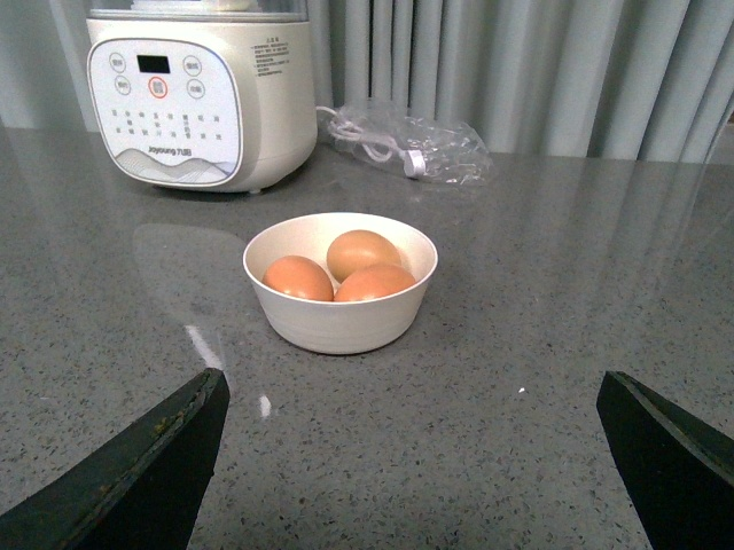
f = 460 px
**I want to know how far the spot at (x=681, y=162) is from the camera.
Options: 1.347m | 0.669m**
0.669m

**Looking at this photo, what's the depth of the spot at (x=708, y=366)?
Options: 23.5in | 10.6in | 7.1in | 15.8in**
10.6in

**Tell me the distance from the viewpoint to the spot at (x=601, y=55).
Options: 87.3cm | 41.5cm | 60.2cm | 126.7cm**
60.2cm

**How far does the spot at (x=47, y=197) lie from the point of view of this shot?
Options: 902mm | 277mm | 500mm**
500mm

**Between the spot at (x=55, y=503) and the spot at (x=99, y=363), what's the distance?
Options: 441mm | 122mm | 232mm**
232mm

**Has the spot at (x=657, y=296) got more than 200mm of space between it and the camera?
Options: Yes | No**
Yes

